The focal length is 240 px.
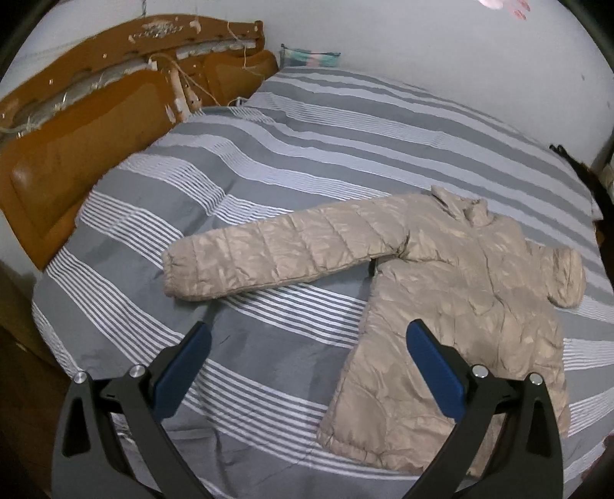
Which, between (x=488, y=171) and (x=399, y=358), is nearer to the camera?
(x=399, y=358)

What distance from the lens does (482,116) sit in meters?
0.731

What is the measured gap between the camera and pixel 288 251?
376 millimetres

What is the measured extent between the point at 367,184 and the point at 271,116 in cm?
53.8

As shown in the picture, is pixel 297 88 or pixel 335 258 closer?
pixel 335 258

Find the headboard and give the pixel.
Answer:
(77, 154)

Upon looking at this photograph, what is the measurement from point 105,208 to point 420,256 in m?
0.658

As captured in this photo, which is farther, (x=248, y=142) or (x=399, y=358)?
(x=248, y=142)

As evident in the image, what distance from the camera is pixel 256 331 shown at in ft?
1.039

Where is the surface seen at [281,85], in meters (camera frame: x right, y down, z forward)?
(-0.110, -0.759, 0.882)

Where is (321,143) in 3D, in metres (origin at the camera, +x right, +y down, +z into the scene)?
(0.058, -0.380, 0.764)

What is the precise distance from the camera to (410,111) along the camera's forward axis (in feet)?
2.572

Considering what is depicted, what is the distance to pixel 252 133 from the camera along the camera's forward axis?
69.5cm

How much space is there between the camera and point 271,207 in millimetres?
514

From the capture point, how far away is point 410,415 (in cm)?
19.9

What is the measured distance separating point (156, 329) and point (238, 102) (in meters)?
1.122

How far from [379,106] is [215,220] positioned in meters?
0.812

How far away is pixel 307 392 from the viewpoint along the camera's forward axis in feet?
0.858
